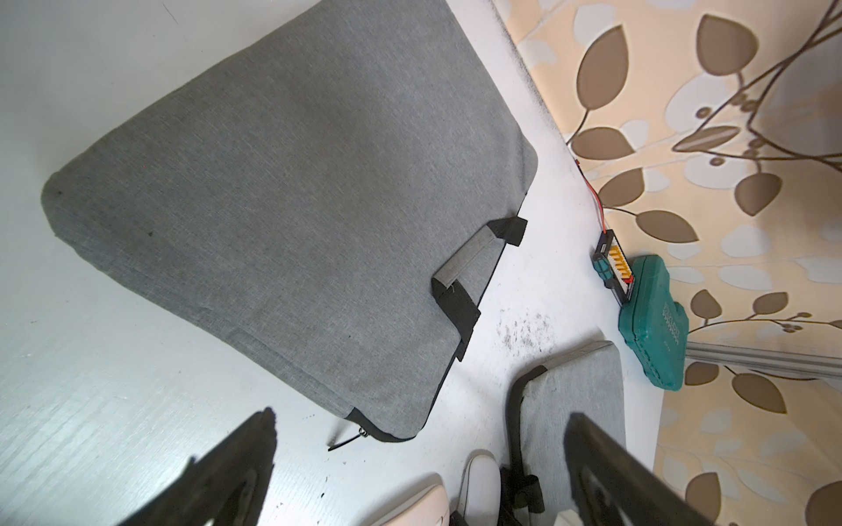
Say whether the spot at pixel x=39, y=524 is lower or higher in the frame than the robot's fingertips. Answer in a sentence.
In the frame, the spot at pixel x=39, y=524 appears lower than the robot's fingertips.
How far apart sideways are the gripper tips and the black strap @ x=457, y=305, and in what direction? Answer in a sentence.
It comes to 3.8 cm to the right.
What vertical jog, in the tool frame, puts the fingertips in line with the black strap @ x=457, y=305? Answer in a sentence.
Move 8.3 cm down.
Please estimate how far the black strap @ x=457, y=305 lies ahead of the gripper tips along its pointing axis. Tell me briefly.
Estimated 18.3 cm.
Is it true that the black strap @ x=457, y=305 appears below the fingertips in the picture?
No.
